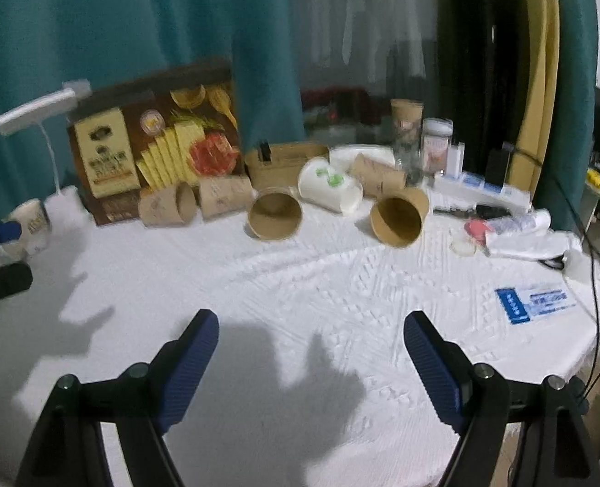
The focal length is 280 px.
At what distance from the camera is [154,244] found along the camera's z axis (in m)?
0.40

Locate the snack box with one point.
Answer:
[154, 150]

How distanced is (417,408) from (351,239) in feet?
0.78

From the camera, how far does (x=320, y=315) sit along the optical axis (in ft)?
0.89

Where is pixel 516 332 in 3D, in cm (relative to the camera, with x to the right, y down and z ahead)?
(21.7, 9.2, 21.1)

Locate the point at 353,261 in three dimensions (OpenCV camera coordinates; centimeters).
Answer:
(6.4, 2.2, 33.3)

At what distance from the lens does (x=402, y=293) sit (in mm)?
282

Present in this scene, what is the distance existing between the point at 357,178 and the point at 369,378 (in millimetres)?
304

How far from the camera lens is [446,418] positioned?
0.209 feet

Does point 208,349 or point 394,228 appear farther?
point 394,228

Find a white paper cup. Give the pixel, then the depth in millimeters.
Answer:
(328,189), 403 millimeters

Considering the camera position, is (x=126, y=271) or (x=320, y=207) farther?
(x=320, y=207)

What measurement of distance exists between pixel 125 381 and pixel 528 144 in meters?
0.97

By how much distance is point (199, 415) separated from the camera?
0.613 feet

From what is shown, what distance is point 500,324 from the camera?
0.22 m

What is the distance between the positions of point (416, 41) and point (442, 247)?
3.723ft

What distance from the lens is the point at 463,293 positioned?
26.7cm

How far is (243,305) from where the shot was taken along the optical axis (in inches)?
11.36

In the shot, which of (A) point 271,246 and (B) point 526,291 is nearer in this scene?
(B) point 526,291
